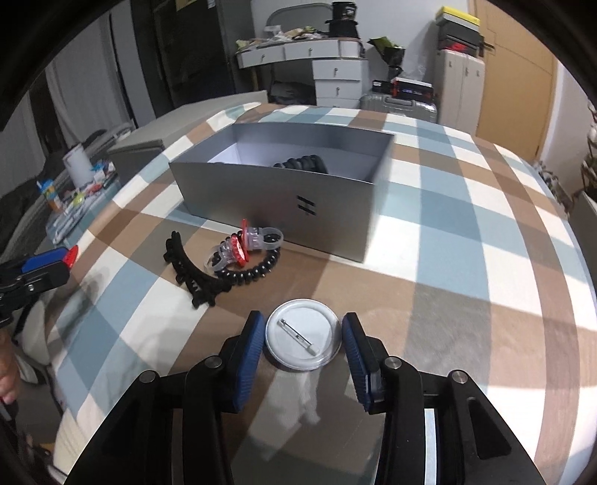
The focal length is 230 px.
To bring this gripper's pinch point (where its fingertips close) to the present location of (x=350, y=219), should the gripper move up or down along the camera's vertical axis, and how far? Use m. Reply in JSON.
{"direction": "up", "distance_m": 0.060}

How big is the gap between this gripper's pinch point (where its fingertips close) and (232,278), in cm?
5.9

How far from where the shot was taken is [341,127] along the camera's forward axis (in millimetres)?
180

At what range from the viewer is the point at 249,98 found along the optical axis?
18.77 inches

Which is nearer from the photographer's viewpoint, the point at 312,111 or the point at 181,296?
the point at 181,296

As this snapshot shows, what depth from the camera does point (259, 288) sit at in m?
0.153

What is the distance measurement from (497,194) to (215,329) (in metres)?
0.336

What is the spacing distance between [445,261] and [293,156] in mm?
178

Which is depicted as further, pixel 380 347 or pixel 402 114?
pixel 402 114

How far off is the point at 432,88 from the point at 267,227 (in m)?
1.364

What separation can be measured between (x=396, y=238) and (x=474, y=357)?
4.28 inches

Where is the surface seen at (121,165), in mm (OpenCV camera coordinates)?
(-536, -274, 472)

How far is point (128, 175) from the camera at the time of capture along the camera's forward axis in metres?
0.495

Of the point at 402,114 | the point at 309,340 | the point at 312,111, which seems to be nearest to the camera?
the point at 309,340

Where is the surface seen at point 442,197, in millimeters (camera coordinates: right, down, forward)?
(145, -64, 205)

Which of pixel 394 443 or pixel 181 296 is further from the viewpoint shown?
pixel 181 296

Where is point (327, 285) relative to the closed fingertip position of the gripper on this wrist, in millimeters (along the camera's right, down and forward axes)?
(14, -19, 21)

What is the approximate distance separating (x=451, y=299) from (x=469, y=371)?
0.052 metres

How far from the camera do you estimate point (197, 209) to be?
20.5 centimetres

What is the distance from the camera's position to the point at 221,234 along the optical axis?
193mm

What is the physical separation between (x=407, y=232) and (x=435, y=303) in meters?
0.066

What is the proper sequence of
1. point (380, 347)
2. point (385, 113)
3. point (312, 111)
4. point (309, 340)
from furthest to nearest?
point (312, 111)
point (385, 113)
point (309, 340)
point (380, 347)

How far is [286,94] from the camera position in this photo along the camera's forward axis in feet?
5.078

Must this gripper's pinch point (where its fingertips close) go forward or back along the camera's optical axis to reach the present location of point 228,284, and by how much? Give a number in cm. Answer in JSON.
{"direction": "forward", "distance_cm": 2.1}

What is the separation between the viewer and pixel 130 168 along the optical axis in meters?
0.455

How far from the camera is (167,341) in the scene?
130 mm

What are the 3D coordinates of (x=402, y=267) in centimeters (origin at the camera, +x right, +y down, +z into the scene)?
(7.0, 0.6, 15.4)
